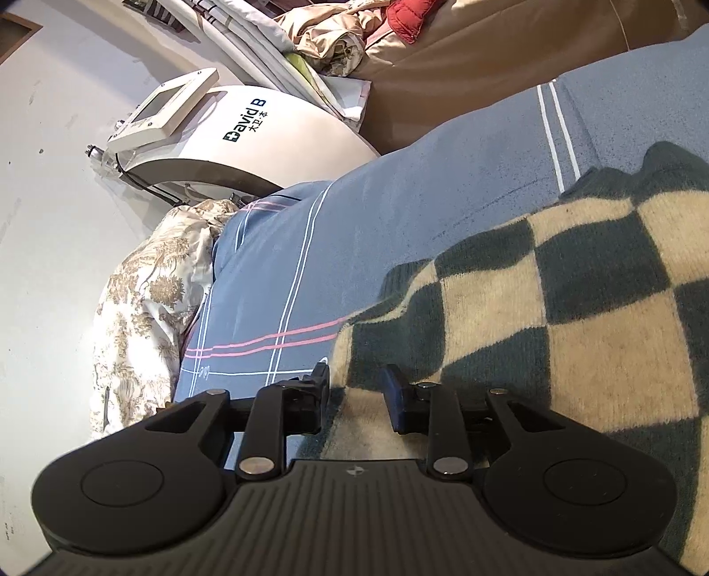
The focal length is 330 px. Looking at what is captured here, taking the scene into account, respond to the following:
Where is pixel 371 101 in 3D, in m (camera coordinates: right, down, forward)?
(0.037, -0.602, 0.926)

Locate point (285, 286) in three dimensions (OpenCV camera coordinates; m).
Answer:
(-0.094, -0.006, 0.412)

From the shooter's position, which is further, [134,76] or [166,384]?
[134,76]

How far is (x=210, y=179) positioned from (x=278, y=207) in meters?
0.287

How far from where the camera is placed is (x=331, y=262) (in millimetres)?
355

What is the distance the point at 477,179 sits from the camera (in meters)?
0.241

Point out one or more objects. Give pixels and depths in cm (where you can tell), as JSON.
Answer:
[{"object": "white machine", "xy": [265, 129], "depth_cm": 75.9}, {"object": "sheet", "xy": [399, 199], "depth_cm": 30.8}, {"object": "floral quilt", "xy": [146, 301], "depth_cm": 59.4}, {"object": "garment", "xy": [576, 310]}]

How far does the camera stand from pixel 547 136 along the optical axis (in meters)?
0.200

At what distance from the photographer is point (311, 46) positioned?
768mm

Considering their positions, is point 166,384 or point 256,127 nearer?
point 166,384

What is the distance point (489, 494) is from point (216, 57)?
47.89 inches

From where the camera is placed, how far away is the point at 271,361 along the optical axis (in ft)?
1.209

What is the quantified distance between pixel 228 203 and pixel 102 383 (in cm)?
56.8

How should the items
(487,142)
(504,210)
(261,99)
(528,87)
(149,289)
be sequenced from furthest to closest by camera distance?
(261,99) > (528,87) > (149,289) > (487,142) > (504,210)

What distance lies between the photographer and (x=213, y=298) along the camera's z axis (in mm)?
611

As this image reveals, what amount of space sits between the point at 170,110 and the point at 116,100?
498mm

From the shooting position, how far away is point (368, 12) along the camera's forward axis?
2.743 feet

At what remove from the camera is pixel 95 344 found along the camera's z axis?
678mm
